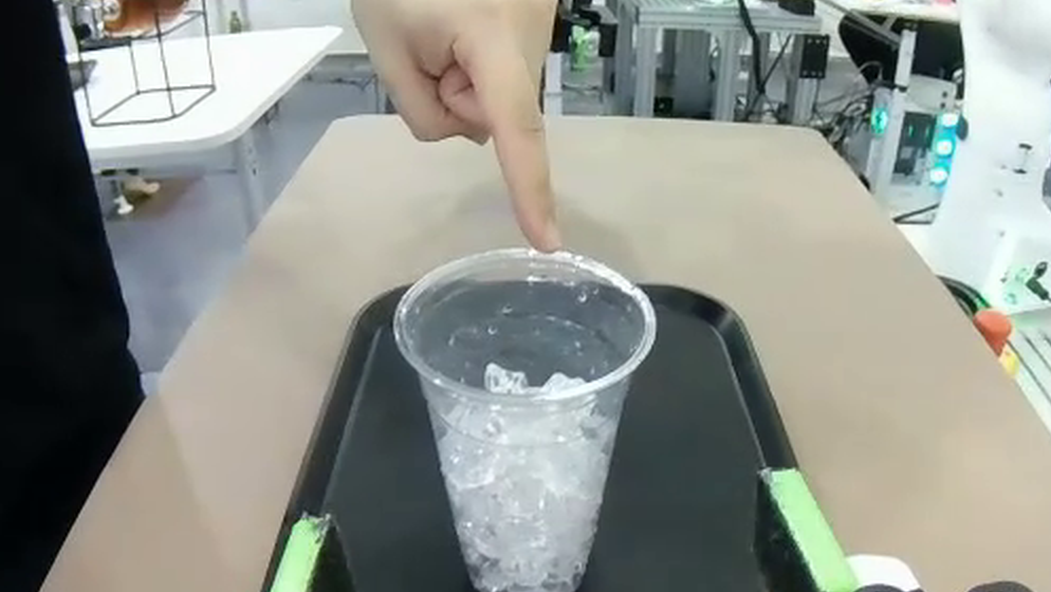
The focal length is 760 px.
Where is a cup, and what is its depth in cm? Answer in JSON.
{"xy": [525, 415], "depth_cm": 25.2}
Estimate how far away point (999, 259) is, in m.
0.741
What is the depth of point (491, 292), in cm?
30.2
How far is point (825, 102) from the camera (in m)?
2.667
